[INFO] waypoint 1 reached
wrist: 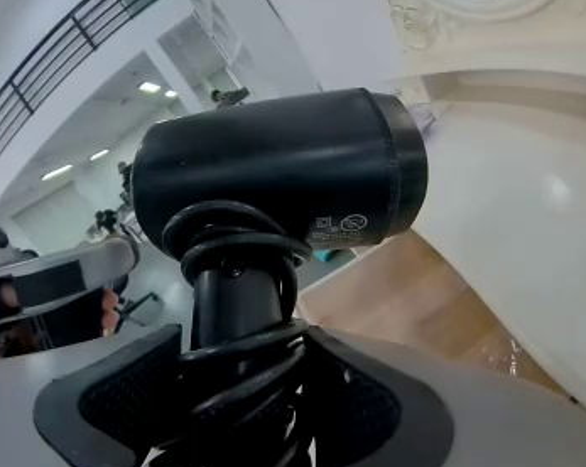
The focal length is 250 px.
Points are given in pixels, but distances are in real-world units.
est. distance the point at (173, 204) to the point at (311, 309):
14.1 inches
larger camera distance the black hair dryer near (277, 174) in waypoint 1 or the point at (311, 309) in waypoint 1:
the point at (311, 309) in waypoint 1
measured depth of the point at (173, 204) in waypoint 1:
3.9 inches
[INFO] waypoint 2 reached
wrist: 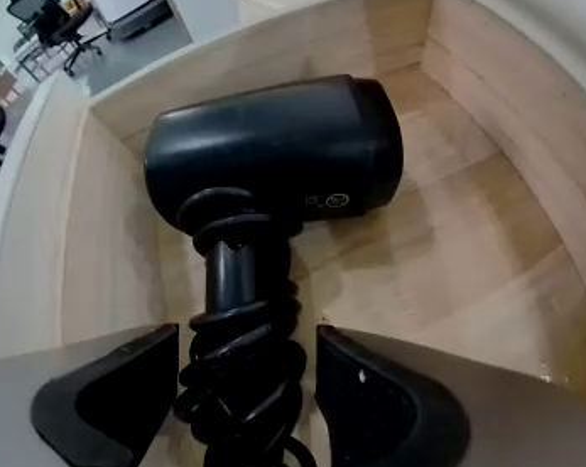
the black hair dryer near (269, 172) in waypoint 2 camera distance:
4.1 inches
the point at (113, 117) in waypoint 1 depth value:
134.7 inches
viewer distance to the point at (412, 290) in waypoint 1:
16.0 inches
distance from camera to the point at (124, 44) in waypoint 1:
94.2 inches
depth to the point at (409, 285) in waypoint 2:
5.4 inches
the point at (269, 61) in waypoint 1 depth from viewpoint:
48.4 inches
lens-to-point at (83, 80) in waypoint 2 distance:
60.7 inches
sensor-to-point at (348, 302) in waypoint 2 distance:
5.4 inches
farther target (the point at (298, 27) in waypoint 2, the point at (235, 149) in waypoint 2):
the point at (298, 27) in waypoint 2
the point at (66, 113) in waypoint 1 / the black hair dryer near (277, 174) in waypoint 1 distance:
171.4 inches
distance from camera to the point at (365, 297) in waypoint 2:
5.4 inches
